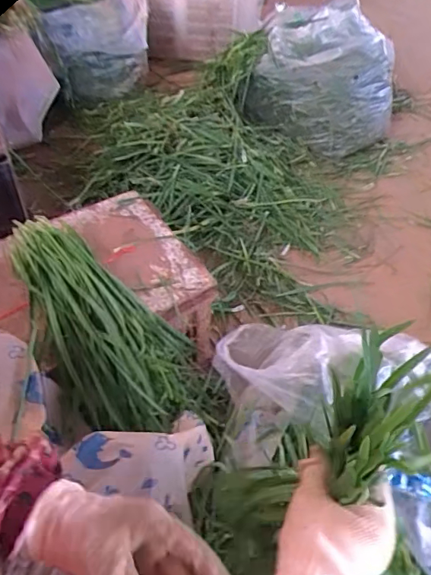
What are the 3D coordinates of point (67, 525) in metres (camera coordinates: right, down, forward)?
(-0.101, 0.162, 0.331)

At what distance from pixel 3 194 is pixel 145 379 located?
0.612 m

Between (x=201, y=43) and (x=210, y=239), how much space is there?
0.769m

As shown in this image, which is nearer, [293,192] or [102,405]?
[102,405]

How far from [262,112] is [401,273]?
2.076ft

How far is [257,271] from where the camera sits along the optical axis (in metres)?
1.196

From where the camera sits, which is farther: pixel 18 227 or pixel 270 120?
pixel 270 120

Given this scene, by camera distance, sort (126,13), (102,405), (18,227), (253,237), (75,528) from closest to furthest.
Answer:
(75,528), (102,405), (18,227), (253,237), (126,13)

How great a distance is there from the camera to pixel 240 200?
130.3cm

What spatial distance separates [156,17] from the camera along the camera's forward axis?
1.592 m

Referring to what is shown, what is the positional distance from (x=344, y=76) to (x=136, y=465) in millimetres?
1248

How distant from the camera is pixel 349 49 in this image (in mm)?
1333

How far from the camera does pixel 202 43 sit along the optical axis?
1.587m

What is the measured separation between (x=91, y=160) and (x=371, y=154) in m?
0.841

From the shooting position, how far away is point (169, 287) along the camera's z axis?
860mm

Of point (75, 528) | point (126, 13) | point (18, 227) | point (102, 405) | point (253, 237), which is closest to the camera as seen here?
point (75, 528)

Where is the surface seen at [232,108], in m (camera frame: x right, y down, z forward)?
(0.051, -0.525, 1.413)

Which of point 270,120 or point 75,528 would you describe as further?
point 270,120

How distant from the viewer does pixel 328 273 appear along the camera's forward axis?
3.994 ft

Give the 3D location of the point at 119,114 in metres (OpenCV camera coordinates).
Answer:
(-0.303, -0.547, 1.526)

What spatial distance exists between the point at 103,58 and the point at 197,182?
49.0cm

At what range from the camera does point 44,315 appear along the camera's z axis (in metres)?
0.758

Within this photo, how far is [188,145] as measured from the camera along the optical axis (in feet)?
4.207
